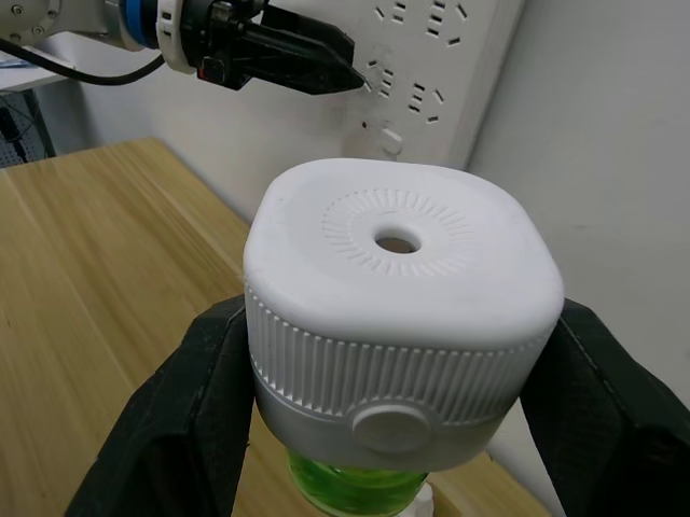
Operator: Which one is closer up, the bottle at pixel (356, 478) or the heater at pixel (402, 311)? Answer in a sentence.
Robot: Looking at the bottle at pixel (356, 478) and the heater at pixel (402, 311), the camera sits closer to the heater.
Operator: Distance between the heater at pixel (402, 311) and the bottle at pixel (356, 478) please
Report lengths in mm. Answer in a sentence.
Robot: The heater at pixel (402, 311) and the bottle at pixel (356, 478) are 46 mm apart.
Operator: Order the spot at pixel (332, 444) and the spot at pixel (443, 151) by distance to the camera: which is closest? Answer in a sentence.
Robot: Of the two, the spot at pixel (332, 444) and the spot at pixel (443, 151), the one nearest the camera is the spot at pixel (332, 444).
Operator: Give the depth of the spot at pixel (141, 147) relative to the camera. Report lengths in mm. Answer in a sentence.
Robot: Measured from the camera, the spot at pixel (141, 147) is 651 mm away.
Operator: Estimate depth: the spot at pixel (465, 422). Report lengths in mm. Answer in a sentence.
Robot: The distance between the lens and the spot at pixel (465, 422) is 73 mm.
Operator: How far is the spot at pixel (376, 372) from where the picture was taken in mm? Answer in a sentence.
Robot: The spot at pixel (376, 372) lies at roughly 64 mm from the camera.
